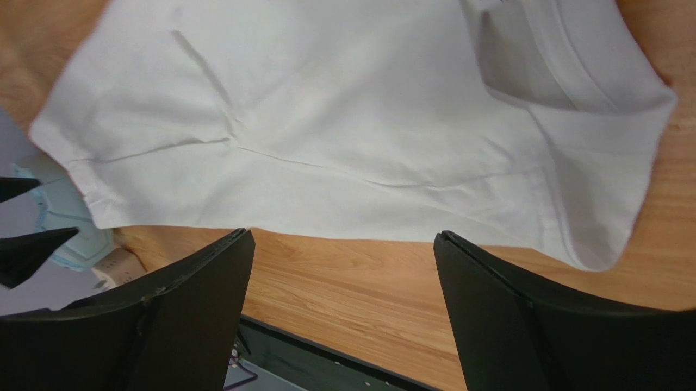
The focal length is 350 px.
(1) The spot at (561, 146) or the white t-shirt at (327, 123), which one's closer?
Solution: Should be the spot at (561, 146).
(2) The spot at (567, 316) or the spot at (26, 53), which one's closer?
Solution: Should be the spot at (567, 316).
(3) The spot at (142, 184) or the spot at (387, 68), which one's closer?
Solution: Should be the spot at (387, 68).
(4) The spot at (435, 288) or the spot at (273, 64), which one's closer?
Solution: Should be the spot at (273, 64).
